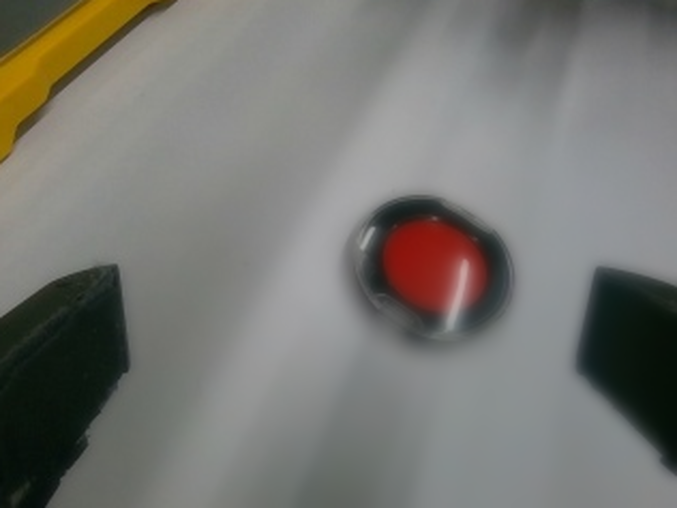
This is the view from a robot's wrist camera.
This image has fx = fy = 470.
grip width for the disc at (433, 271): 6.2 centimetres
